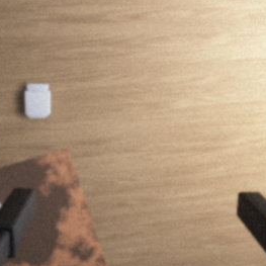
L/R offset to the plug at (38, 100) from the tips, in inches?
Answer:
Estimate: 4 in left.
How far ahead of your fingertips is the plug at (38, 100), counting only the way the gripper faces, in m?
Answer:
About 0.28 m along the axis.
